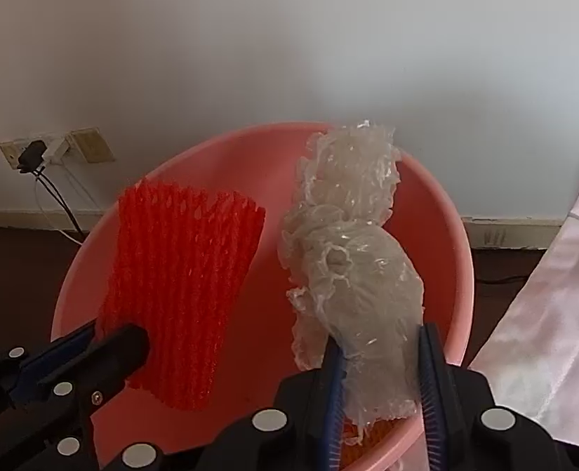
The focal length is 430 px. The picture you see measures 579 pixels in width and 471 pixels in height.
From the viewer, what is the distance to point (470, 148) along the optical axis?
0.607 m

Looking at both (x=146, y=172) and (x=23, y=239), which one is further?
(x=23, y=239)

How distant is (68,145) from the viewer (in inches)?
34.44

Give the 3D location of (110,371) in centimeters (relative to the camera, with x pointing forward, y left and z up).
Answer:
(14.0, 6.6, -4.8)

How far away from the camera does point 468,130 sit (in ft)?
1.916

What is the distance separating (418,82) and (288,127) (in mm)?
367

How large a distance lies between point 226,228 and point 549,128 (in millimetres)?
551

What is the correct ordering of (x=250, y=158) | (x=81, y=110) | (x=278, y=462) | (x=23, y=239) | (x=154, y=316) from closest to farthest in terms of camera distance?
(x=278, y=462), (x=154, y=316), (x=250, y=158), (x=81, y=110), (x=23, y=239)

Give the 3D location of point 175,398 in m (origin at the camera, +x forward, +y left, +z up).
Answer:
(0.168, 0.050, -0.067)

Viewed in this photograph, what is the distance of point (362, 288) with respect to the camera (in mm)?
118

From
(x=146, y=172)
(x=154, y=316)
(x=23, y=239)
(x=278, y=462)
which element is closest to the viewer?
(x=278, y=462)

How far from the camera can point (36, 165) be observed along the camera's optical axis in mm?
839

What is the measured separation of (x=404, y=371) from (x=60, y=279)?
1179 mm

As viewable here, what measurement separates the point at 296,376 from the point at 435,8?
0.506m

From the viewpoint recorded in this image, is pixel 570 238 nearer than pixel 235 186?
Yes

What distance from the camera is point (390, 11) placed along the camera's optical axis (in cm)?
48.2

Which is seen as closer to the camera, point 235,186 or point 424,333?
point 424,333

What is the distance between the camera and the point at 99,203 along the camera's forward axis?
102.8 cm

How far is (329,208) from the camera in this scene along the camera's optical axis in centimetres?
13.7

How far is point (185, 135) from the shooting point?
0.762 metres

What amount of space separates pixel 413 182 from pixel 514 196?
0.545 metres

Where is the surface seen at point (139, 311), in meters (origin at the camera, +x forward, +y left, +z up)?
(0.168, 0.062, -0.030)

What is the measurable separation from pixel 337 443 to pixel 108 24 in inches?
28.40
